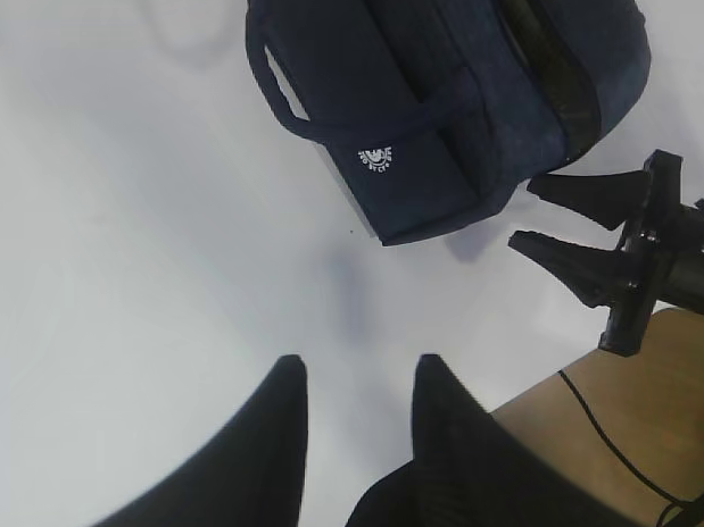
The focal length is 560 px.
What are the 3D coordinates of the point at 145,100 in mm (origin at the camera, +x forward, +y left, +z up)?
(425, 157, 124)

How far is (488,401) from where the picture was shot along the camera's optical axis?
49.1 cm

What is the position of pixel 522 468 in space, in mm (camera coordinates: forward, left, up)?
(77, -23, -28)

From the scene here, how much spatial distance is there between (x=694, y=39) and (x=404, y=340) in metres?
0.444

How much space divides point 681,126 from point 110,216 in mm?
543

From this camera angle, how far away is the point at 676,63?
571 millimetres

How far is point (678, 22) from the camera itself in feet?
1.888

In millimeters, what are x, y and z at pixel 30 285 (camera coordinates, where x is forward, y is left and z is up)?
(396, 226, -15)

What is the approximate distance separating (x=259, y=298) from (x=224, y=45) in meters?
0.203

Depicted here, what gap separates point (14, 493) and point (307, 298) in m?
0.241

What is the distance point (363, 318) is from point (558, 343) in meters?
0.188

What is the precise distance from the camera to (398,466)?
1.522 feet

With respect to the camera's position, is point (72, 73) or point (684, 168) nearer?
point (72, 73)

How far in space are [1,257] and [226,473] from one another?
39.0 cm

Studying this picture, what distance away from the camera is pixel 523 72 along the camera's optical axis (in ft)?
1.008

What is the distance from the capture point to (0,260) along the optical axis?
1.286 ft

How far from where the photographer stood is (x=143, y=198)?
421 mm

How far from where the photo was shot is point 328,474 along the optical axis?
447 millimetres

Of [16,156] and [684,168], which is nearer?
[16,156]

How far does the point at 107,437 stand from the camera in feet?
1.328
